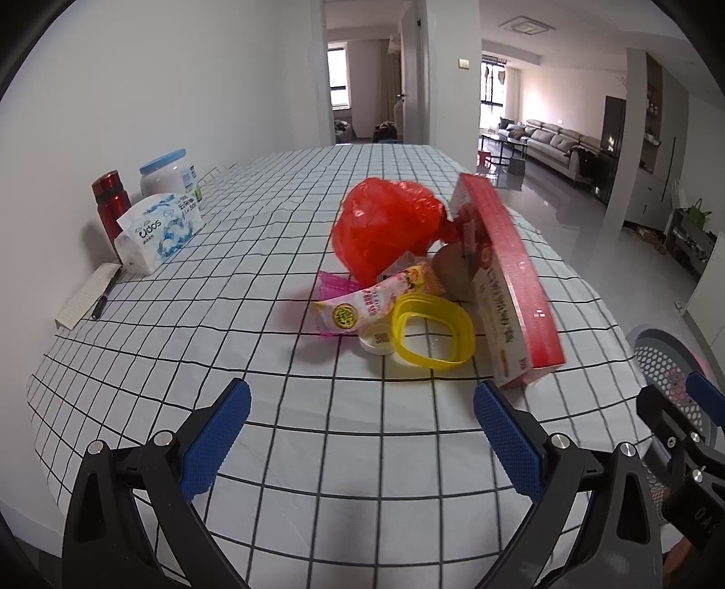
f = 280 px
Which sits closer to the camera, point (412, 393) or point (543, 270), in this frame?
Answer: point (412, 393)
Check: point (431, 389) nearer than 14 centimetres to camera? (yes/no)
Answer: no
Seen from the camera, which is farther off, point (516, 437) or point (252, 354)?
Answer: point (252, 354)
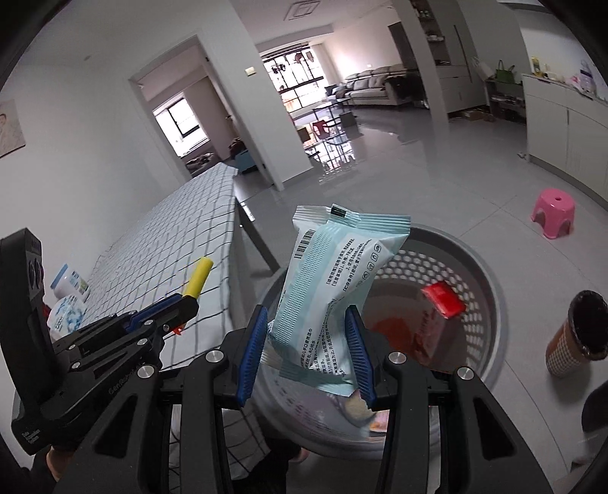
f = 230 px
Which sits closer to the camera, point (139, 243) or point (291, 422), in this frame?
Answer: point (291, 422)
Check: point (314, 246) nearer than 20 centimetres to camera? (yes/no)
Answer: yes
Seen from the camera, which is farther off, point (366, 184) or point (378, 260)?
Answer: point (366, 184)
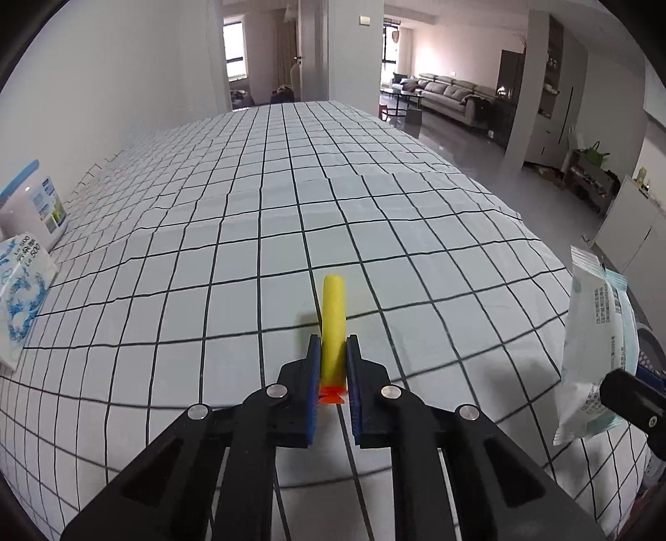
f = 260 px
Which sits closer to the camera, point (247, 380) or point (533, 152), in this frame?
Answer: point (247, 380)
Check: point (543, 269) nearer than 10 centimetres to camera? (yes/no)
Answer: no
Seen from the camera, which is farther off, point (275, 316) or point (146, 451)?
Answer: point (275, 316)
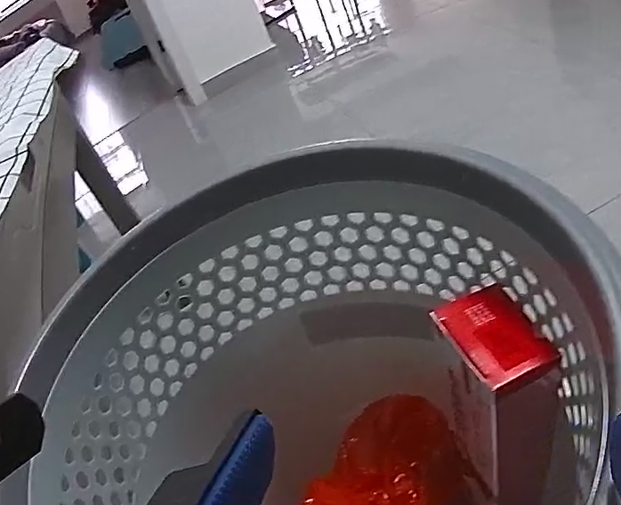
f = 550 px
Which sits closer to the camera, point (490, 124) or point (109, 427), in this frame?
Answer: point (109, 427)
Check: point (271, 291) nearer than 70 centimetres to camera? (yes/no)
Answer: yes
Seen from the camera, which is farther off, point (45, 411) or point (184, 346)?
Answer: point (184, 346)
